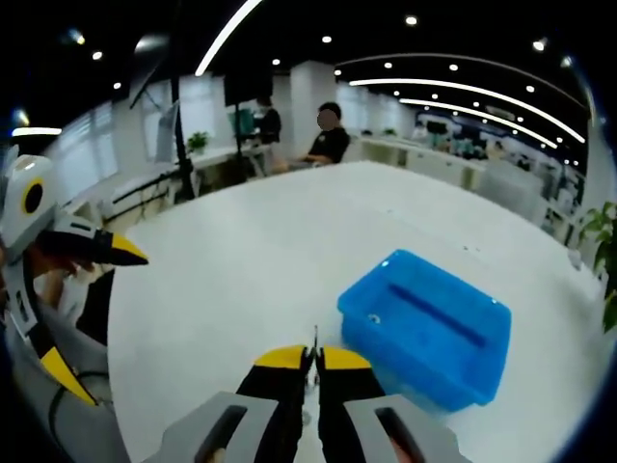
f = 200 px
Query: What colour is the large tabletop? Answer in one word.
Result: White
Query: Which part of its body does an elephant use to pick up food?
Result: An elephant uses its trunk to pick up food.
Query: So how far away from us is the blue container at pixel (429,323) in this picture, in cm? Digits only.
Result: 19.8
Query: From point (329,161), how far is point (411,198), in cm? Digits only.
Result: 134.9
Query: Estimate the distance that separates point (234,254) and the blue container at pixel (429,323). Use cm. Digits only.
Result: 30.5
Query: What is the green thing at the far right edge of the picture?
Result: It is a leafy plant.
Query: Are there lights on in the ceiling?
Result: Yes, several ceiling lights are on.
